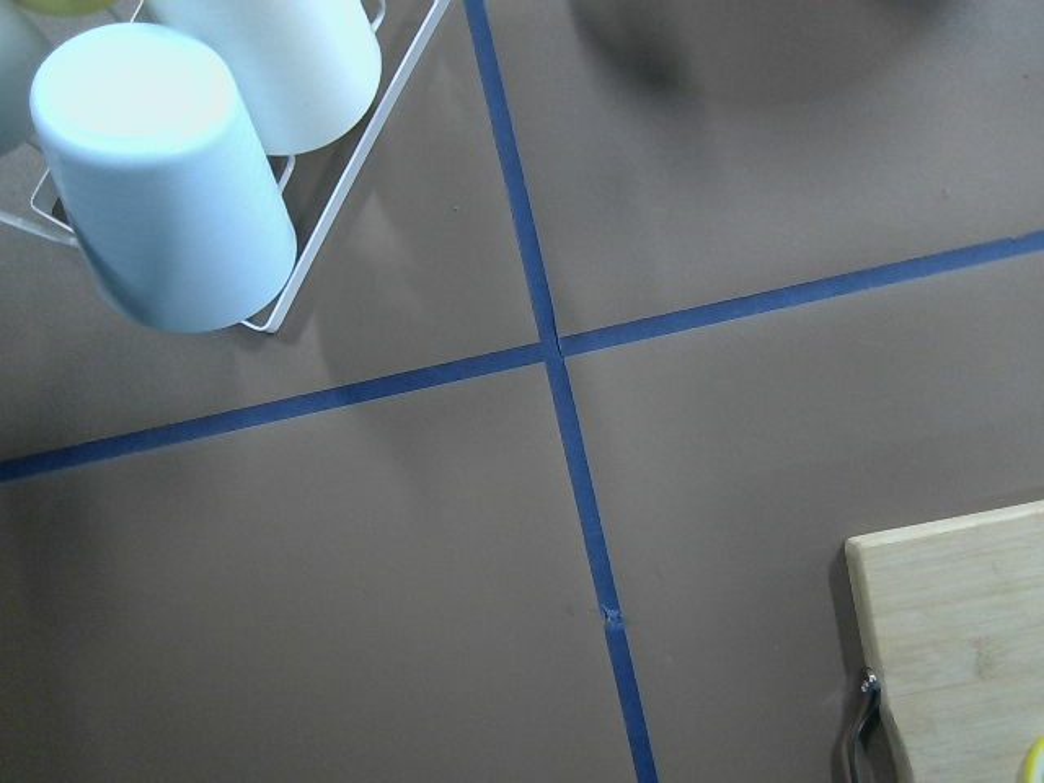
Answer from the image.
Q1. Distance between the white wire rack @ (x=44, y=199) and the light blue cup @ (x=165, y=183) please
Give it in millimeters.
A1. ~188 millimetres

